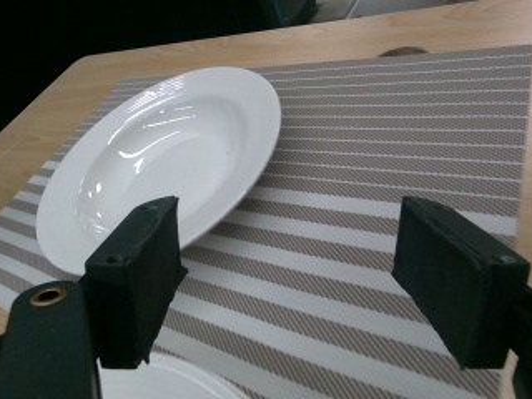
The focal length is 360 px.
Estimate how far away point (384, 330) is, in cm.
17.6
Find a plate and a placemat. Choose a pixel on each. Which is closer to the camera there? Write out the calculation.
Plate: at (182, 145), depth: about 32.5 cm
Placemat: at (295, 318), depth: about 19.6 cm
Comparison: 19.6 < 32.5
Closer: placemat
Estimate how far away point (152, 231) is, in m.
0.081
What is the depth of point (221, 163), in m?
0.287
